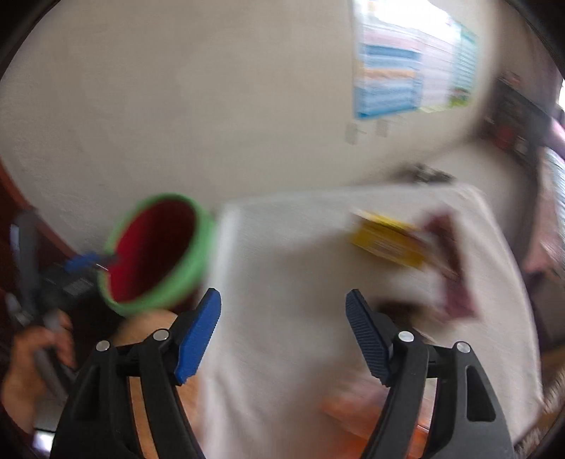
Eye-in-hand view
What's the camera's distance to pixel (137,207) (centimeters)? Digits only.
37.2
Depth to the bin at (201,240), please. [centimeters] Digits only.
30.5
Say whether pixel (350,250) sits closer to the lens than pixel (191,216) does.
Yes
